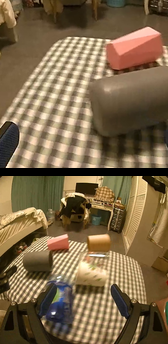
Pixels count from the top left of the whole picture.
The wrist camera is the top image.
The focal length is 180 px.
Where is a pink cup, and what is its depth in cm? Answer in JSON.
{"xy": [135, 48], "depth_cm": 29.3}
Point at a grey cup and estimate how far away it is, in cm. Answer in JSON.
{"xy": [136, 101], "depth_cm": 17.5}
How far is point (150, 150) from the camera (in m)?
0.188
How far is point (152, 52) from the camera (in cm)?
31.0
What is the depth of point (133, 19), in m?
2.019
